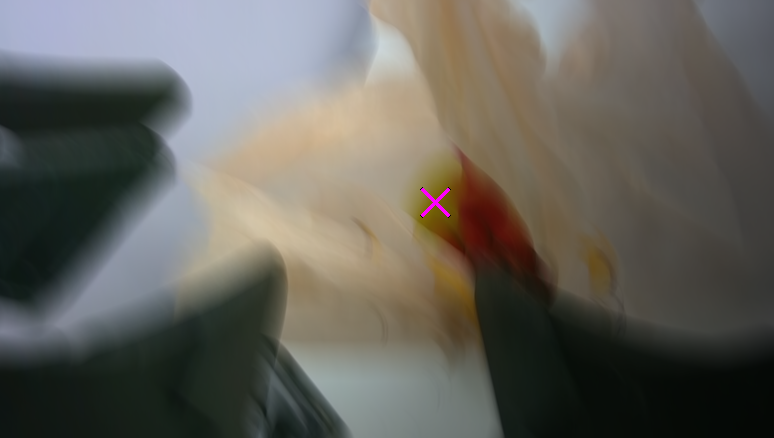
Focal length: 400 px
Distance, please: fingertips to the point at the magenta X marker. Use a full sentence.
Distance from the claw tips to the point at the magenta X marker is estimated at 22.0 cm.
